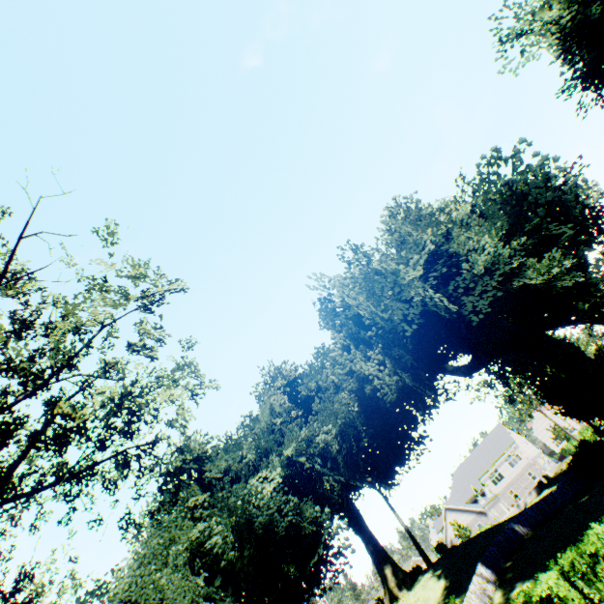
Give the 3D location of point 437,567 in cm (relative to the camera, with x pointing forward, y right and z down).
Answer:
(3230, 1410, 2764)

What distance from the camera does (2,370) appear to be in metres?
12.1

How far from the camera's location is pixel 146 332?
642 inches

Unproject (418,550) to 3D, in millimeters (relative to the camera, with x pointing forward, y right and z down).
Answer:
(37424, 14130, 29944)

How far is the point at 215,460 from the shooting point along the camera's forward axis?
1228 inches

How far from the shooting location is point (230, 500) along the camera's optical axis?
2564 centimetres

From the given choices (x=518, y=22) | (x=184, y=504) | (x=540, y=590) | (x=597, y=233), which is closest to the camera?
(x=540, y=590)

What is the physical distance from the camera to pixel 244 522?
2307cm

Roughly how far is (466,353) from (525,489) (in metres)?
55.0

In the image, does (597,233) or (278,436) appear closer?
(597,233)

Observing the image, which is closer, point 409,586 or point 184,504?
point 184,504

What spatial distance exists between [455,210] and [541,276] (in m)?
7.07

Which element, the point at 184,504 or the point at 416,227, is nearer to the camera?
the point at 416,227

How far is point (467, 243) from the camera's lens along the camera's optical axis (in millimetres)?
19787

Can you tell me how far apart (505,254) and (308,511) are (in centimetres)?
2569

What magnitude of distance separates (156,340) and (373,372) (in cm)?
1511

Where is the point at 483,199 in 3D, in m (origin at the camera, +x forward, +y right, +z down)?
(22.19, 13.01, -7.32)

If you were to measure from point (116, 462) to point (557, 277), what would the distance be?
83.6 feet

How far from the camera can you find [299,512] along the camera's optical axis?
89.4ft

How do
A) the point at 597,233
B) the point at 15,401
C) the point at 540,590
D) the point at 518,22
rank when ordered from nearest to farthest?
the point at 540,590
the point at 15,401
the point at 518,22
the point at 597,233

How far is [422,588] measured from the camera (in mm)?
30515

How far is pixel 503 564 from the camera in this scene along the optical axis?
22976 millimetres

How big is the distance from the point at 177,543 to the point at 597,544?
1202 inches
